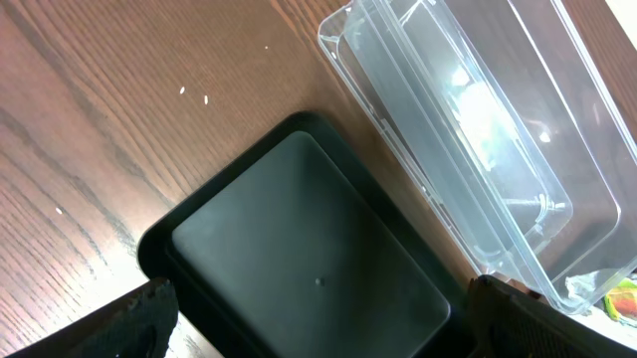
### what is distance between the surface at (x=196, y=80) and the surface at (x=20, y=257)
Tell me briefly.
Close to 20.5 cm.

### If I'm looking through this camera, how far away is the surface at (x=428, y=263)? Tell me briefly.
The depth is 32.9 cm.

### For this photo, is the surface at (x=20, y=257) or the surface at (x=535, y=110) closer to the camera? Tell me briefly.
That would be the surface at (x=20, y=257).

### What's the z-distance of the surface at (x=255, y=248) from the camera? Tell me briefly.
Depth: 29.5 cm.

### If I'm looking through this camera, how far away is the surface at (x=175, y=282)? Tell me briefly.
Approximately 27.9 cm.

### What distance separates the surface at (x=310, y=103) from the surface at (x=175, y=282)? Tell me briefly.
20.3 cm

